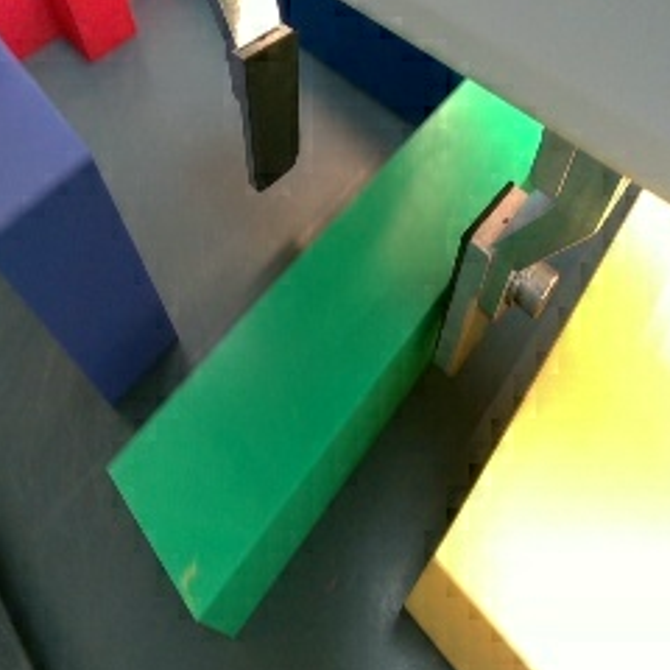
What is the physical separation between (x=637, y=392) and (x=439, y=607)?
2.16 inches

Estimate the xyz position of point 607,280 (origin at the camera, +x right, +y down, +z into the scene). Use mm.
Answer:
(65, -10, 106)

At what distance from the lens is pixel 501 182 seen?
0.464 ft

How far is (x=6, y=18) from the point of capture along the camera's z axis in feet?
0.742

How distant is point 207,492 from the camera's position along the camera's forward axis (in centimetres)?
10.4

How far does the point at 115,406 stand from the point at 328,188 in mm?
109

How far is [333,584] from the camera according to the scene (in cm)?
12.9

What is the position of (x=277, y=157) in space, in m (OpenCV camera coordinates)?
(-0.020, -0.047, 0.155)

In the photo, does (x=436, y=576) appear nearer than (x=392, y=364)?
Yes

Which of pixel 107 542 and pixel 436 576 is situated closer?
pixel 436 576

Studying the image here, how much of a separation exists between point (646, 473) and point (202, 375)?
0.334ft

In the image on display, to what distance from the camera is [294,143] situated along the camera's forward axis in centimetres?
15.7

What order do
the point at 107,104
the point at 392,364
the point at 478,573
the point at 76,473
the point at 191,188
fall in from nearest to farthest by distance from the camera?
the point at 478,573 → the point at 392,364 → the point at 76,473 → the point at 191,188 → the point at 107,104

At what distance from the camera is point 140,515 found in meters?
0.102

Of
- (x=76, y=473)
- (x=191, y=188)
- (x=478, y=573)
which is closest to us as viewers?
(x=478, y=573)

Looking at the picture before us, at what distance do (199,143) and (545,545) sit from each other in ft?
0.626

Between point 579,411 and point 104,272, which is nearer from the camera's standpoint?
point 579,411

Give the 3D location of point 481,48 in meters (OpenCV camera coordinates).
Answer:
(0.020, -0.029, 0.059)

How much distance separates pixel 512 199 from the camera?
0.361ft

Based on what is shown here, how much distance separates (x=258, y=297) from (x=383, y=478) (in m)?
0.071

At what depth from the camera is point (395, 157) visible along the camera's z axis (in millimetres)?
148

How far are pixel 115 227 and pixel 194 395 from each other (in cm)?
4.3

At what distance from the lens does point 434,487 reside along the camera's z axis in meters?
0.140
